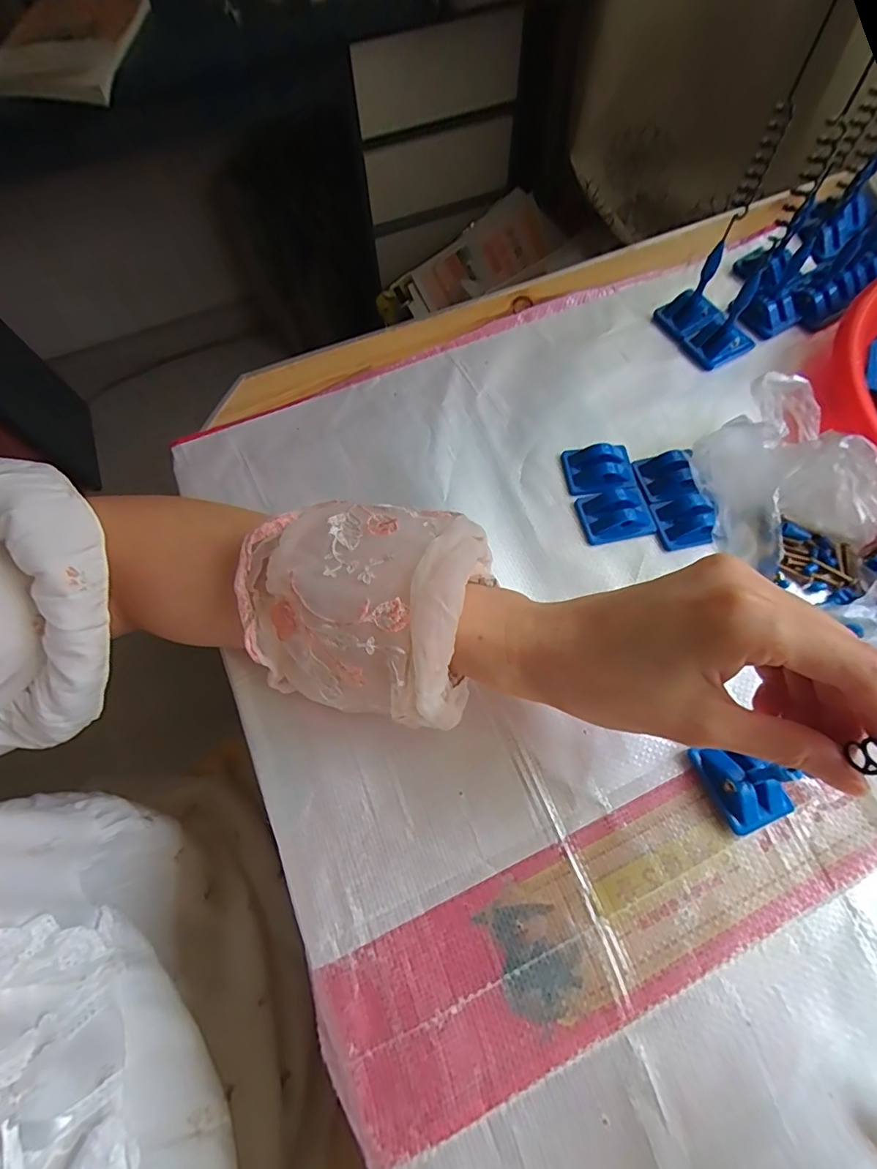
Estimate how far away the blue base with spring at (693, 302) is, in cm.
32.9
